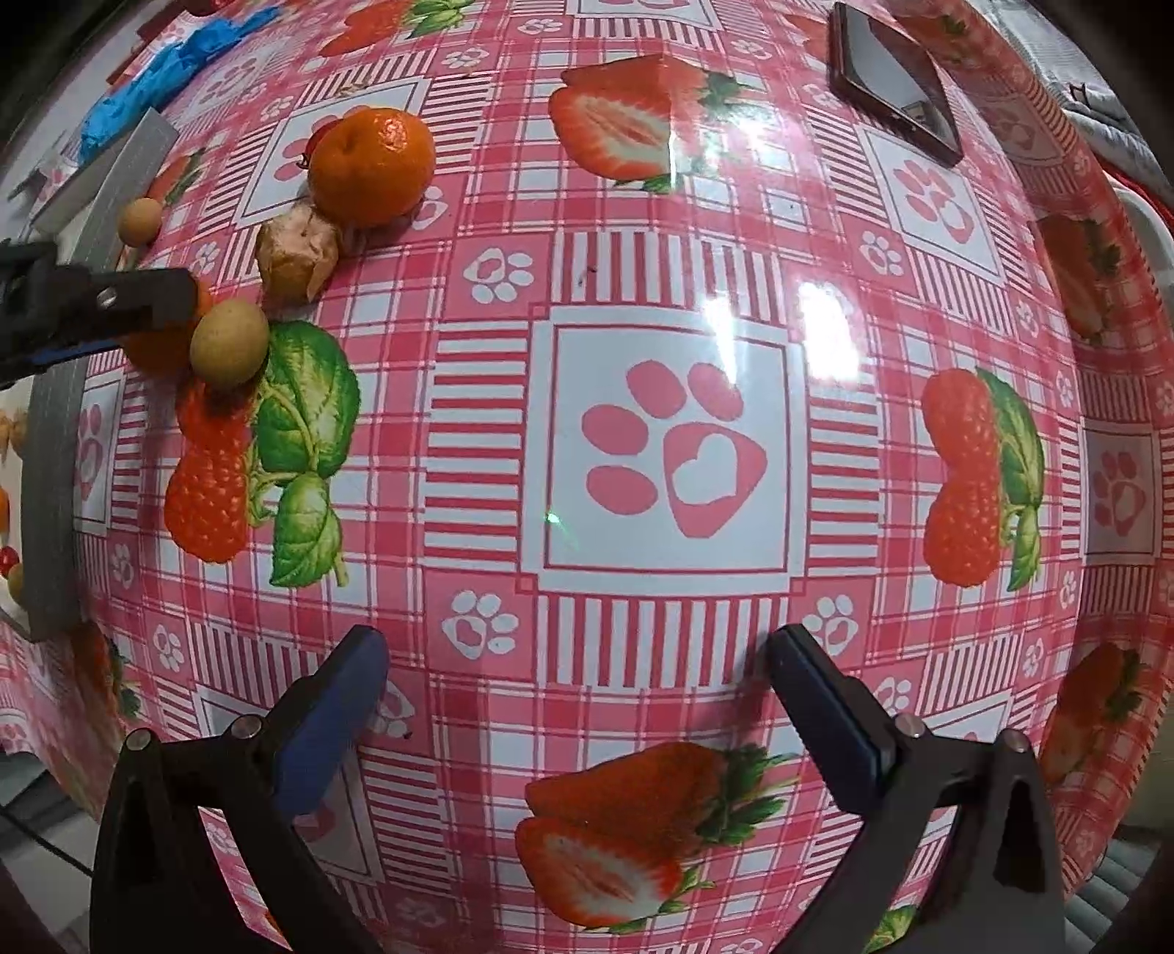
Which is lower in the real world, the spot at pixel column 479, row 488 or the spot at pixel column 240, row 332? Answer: The spot at pixel column 479, row 488
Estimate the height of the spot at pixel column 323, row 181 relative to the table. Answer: About 2.9 cm
